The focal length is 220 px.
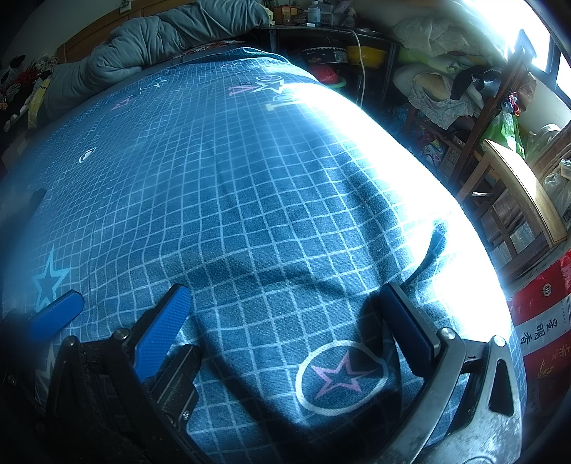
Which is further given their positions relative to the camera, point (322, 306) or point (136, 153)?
point (136, 153)

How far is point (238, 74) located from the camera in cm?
36.0

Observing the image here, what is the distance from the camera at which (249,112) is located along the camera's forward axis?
231 mm

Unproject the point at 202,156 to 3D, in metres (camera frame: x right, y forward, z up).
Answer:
(-0.072, 0.187, 0.066)

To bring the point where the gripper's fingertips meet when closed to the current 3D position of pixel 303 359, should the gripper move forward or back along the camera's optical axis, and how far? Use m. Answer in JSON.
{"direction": "back", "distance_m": 0.038}

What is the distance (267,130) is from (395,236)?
15.1 centimetres

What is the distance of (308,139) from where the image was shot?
181 mm

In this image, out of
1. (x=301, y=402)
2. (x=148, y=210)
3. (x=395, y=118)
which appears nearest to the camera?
(x=301, y=402)

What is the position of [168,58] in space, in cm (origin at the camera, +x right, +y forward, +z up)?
(-57.4, 76.4, 87.1)

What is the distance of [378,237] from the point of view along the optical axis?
0.123m

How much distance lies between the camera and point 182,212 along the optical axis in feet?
0.480

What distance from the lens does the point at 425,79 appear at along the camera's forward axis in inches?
25.12

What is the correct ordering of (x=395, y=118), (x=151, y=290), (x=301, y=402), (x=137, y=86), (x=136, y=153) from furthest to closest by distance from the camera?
(x=395, y=118)
(x=137, y=86)
(x=136, y=153)
(x=151, y=290)
(x=301, y=402)

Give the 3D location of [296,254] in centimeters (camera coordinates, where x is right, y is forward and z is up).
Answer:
(0.9, 12.1, -1.4)

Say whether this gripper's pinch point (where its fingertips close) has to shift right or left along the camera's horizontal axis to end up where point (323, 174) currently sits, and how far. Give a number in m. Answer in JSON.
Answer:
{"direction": "right", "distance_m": 0.030}

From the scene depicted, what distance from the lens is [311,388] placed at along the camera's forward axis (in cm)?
8.2

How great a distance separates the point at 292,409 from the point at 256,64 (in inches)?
23.57

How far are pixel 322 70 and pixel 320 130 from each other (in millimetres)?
1040

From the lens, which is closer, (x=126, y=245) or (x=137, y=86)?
(x=126, y=245)

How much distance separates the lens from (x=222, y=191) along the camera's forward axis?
15.6cm

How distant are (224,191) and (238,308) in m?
0.086

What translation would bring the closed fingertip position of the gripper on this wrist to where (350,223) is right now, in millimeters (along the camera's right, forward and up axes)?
(42, 2, 39)

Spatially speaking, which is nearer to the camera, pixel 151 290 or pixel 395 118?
pixel 151 290

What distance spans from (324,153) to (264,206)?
69mm

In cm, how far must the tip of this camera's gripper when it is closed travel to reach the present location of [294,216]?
4.5

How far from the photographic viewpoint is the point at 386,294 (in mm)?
98
